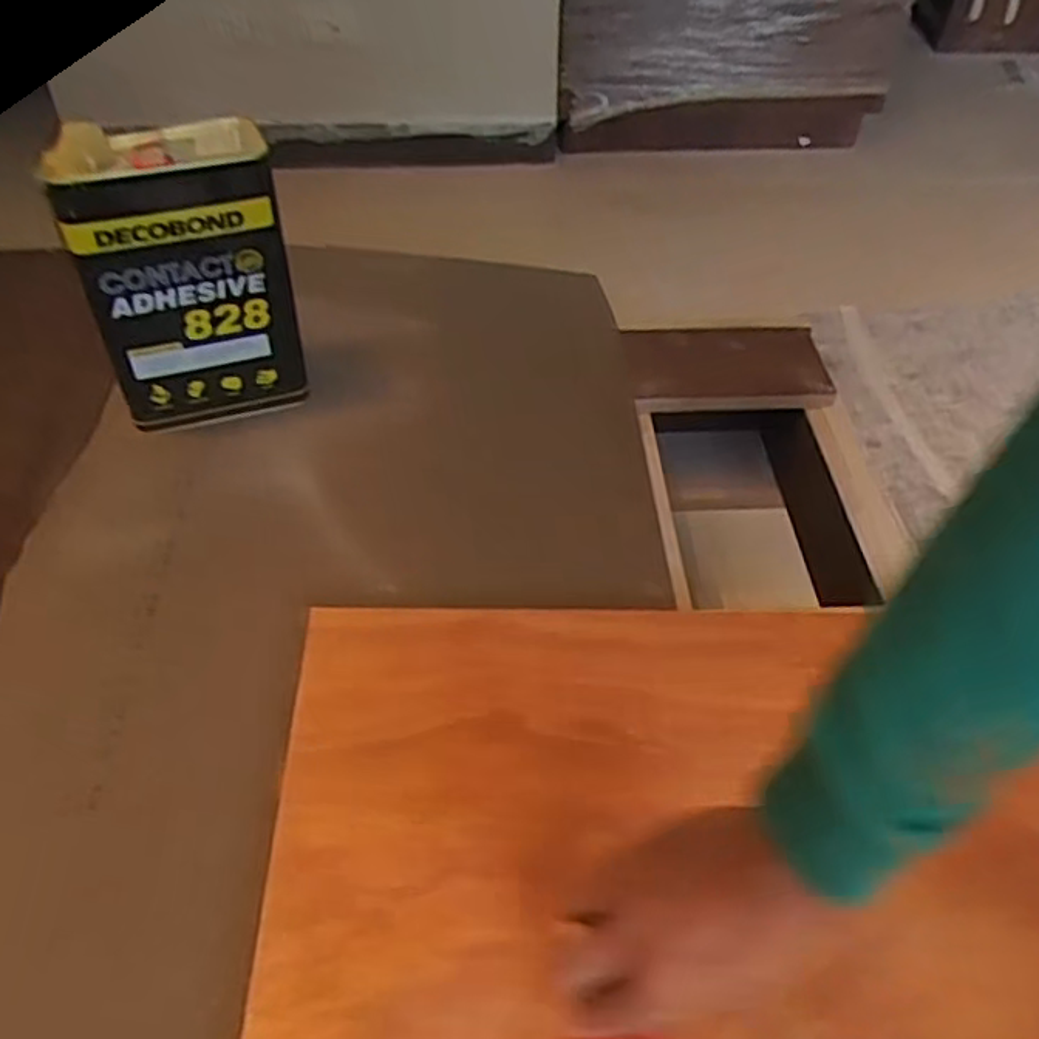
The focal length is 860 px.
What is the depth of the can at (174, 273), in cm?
76.8
